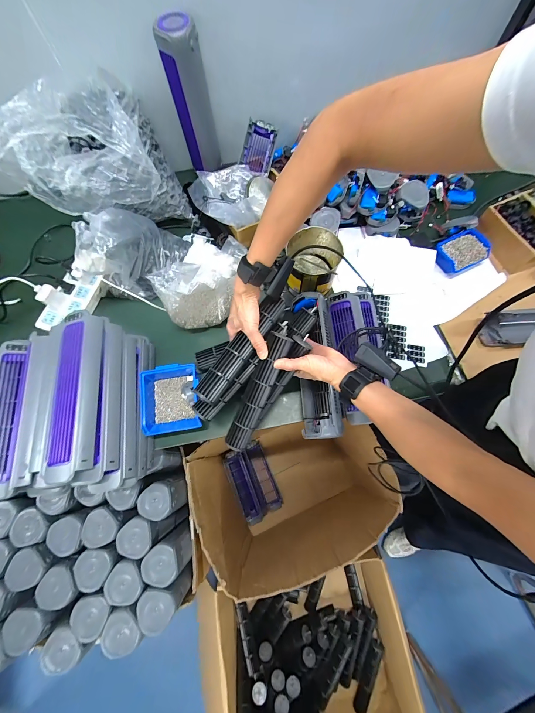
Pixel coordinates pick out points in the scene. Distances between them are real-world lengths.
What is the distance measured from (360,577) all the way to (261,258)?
123.6 centimetres

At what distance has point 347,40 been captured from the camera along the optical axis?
555 millimetres

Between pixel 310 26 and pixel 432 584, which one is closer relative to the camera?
pixel 310 26

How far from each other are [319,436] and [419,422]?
7.46 inches

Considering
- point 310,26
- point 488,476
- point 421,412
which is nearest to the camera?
point 488,476

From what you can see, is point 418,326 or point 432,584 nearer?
point 418,326

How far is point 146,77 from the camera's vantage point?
2.234 ft

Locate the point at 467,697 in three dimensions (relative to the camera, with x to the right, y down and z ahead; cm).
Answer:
(62.0, 105.6, 82.0)

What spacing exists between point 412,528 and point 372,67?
1353 millimetres

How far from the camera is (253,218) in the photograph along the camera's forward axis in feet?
2.14

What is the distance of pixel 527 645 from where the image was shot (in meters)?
0.87

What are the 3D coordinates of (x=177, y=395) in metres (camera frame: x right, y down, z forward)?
(-0.197, 0.085, 0.581)

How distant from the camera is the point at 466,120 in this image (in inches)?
8.21

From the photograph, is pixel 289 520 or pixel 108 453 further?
pixel 289 520

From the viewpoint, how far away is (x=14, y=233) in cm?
73.2

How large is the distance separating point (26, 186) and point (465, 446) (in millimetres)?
947

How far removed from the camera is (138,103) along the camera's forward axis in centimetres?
59.7

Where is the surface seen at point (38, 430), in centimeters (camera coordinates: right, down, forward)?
(-40.6, 13.2, 46.9)

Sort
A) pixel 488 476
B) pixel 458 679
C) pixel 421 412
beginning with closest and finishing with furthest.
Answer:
pixel 488 476 → pixel 421 412 → pixel 458 679

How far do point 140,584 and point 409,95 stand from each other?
2.876 feet

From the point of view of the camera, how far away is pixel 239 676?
2.683 ft

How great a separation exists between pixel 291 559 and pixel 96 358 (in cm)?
75.7

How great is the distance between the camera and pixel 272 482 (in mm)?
1146
